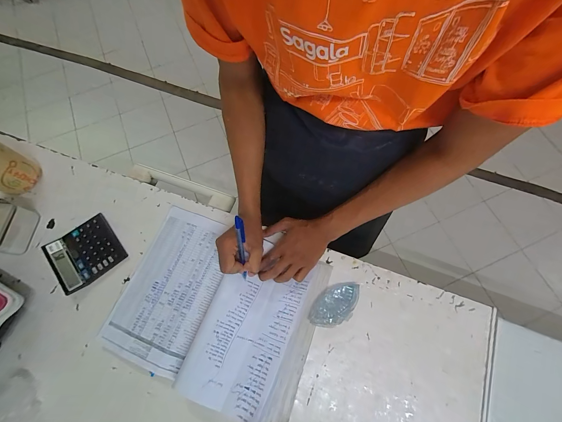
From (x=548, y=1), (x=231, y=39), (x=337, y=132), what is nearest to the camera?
(x=548, y=1)

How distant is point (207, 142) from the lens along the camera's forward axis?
1626 mm

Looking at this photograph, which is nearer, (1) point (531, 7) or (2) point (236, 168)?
(1) point (531, 7)

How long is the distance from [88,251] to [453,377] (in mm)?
747

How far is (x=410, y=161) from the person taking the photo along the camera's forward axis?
0.381m

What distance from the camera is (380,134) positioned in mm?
378

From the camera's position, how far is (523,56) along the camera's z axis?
0.670 ft

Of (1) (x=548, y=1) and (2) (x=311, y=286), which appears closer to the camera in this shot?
(1) (x=548, y=1)

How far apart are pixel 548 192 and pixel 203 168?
2.082 m

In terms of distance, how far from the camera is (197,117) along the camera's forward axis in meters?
1.672

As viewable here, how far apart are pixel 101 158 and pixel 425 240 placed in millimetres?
1939

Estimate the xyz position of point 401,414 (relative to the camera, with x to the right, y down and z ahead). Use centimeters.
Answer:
(21.0, 35.3, 44.0)

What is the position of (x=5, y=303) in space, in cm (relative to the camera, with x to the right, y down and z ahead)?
(-50.3, 16.8, 46.0)

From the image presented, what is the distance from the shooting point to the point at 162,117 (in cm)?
186.3

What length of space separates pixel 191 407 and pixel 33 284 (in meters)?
0.408

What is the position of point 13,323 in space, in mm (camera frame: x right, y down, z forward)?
(-509, 213, 480)

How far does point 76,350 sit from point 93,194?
33.1 centimetres

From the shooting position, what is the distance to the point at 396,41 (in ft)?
0.740

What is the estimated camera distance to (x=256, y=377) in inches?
17.30

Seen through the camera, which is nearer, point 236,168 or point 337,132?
point 337,132

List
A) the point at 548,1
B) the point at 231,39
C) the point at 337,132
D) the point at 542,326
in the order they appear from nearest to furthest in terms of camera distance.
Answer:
the point at 548,1, the point at 231,39, the point at 337,132, the point at 542,326

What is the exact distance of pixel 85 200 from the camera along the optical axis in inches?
23.21

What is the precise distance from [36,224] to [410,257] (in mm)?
1501
